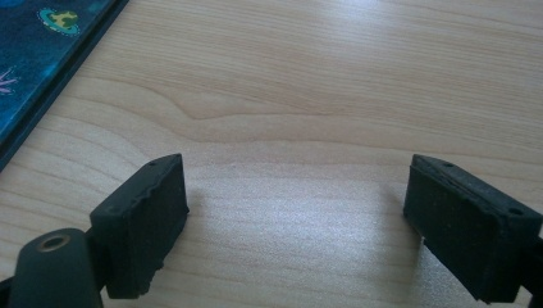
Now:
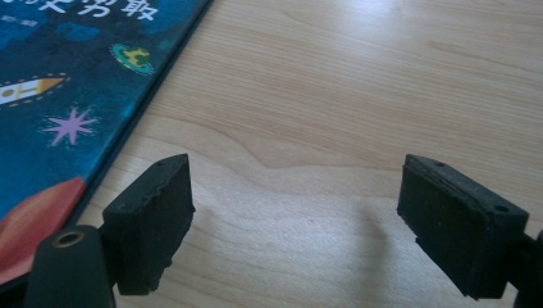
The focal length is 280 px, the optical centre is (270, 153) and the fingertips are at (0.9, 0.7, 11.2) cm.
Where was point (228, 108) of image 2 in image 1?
[160, 66]
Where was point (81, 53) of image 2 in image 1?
[6, 18]
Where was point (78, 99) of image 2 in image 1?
[1, 61]
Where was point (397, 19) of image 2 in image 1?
out of view
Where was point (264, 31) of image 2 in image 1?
out of view
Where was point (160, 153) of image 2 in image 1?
[87, 112]
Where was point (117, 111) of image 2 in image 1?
[38, 70]
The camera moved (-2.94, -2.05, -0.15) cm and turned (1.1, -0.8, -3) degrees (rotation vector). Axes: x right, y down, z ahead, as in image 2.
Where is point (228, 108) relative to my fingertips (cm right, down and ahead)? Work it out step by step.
In image 1: (160, 66)
Lens distortion: small
Corrected for the turn = (160, 66) rotated by (-1.1, 0.8, 3) degrees = (170, 67)
Parallax in x = 170 − 228 = -58 px
Pixels from centre = 170 − 270 = -100 px
Depth = (focal length × move right − pixels from centre × move ahead) / parallax = (280 × (-2.94) − (-100) × (-0.15)) / (-58) = (-823.2 − 15) / (-58) = -838.2 / (-58) = 14.5 cm
Right of the camera = (x − centre x) × depth / focal length = (228 − 270) × 14.5 / 280 = -2.2 cm
Down from the camera = (y − centre y) × depth / focal length = (108 − 153) × 14.5 / 280 = -2.3 cm
Offset = (right, down, depth) − fingertips = (-2.2, -2.3, 14.5) − (0.9, 0.7, 11.2) = (-3.1, -3.0, 3.3) cm
Between the fingers? no
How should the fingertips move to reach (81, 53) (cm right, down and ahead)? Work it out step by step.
In image 1: (6, 18)
Lens distortion: small
Corrected for the turn = (6, 18) rotated by (-1.1, 0.8, 3) degrees = (23, 13)
Parallax in x = 23 − 81 = -58 px
Pixels from centre = 23 − 270 = -247 px
Depth = (focal length × move right − pixels from centre × move ahead) / parallax = (280 × (-2.94) − (-247) × (-0.15)) / (-58) = (-823.2 − 37.05) / (-58) = -860.25 / (-58) = 14.8 cm
Right of the camera ≈ -10.2 cm
Down from the camera ≈ -5.4 cm
Offset = (right, down, depth) − fingertips = (-10.2, -5.4, 14.8) − (0.9, 0.7, 11.2) = (-11.1, -6.1, 3.6) cm
Between the fingers? no
